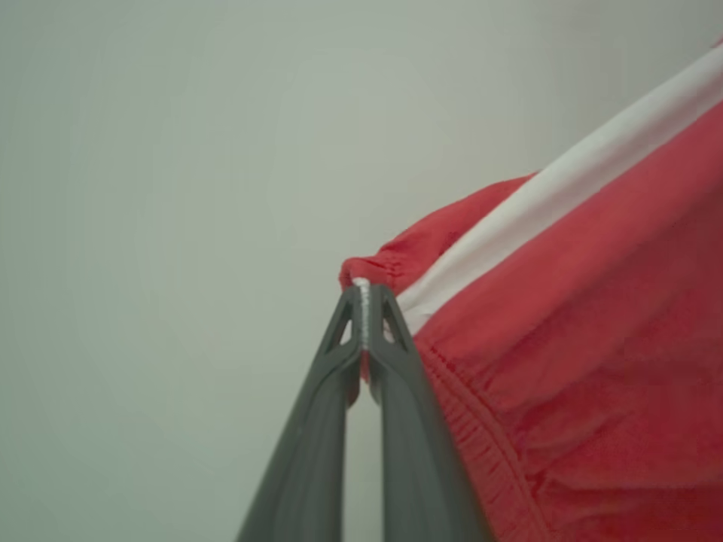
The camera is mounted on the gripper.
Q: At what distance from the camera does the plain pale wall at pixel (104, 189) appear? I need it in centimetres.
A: 35.4 centimetres
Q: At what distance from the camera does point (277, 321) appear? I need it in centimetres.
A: 37.8 centimetres
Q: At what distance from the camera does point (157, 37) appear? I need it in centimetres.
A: 37.2 centimetres
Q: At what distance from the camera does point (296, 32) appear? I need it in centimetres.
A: 40.4 centimetres
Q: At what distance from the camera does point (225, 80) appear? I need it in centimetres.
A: 38.5 centimetres
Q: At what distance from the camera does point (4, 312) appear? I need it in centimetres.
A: 32.9 centimetres
